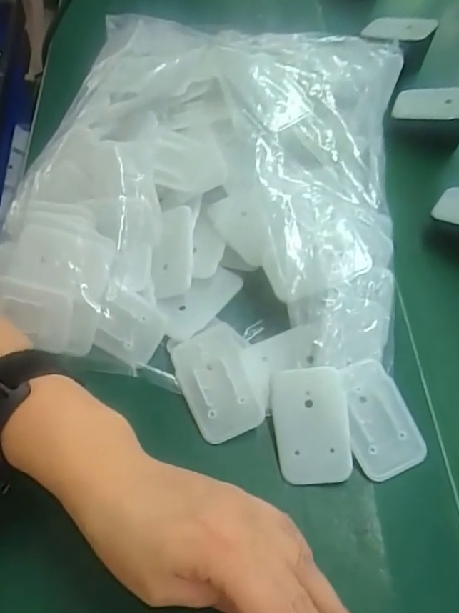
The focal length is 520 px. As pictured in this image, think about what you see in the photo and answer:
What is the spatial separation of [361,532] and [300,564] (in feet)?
0.203

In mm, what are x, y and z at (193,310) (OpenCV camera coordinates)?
(-25, 3, 358)

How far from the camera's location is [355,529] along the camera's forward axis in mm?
292

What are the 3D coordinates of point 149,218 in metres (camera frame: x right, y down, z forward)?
(-0.056, -0.061, 0.359)

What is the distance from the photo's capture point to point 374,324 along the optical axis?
336 millimetres

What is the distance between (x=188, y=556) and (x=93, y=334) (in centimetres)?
17.0

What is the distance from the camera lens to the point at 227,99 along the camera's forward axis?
388mm

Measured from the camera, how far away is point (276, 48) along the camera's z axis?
410mm

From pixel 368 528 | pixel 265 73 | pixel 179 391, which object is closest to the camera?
pixel 368 528

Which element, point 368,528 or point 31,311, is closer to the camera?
point 368,528

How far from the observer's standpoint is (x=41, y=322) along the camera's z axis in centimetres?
33.5

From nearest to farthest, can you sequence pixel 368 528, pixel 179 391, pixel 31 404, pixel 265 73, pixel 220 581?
1. pixel 220 581
2. pixel 31 404
3. pixel 368 528
4. pixel 179 391
5. pixel 265 73

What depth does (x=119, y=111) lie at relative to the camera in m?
0.385

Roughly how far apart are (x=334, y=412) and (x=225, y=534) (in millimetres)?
120

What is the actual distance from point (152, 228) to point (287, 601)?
0.803 ft

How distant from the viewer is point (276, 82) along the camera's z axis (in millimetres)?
391

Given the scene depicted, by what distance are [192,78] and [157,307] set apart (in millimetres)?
186

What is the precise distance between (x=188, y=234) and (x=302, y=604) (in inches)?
9.58

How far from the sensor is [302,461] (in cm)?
30.8

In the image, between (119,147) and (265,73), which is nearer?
(119,147)

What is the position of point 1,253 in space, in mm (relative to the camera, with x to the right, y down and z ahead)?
(-159, -37, 354)

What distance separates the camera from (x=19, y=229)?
0.359 metres

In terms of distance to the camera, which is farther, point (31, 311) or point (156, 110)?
point (156, 110)
